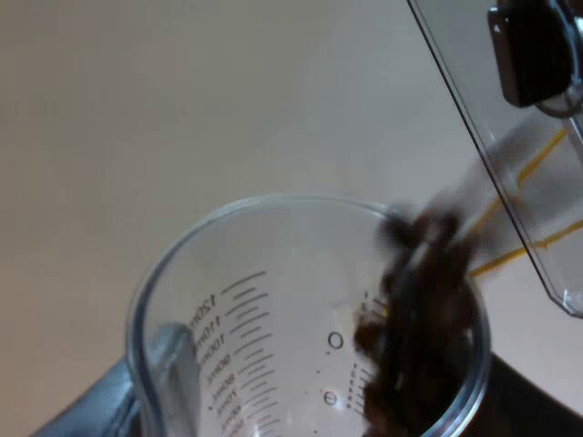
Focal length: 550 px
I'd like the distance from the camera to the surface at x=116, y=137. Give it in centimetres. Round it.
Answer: approx. 65 centimetres
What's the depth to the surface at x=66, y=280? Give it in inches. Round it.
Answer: approx. 24 inches
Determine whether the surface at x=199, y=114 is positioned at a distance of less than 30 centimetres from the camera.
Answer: no
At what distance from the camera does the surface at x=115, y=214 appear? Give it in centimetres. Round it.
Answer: approx. 64 centimetres
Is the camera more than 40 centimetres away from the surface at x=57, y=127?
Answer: yes
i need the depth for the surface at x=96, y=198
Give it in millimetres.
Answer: approx. 638 millimetres
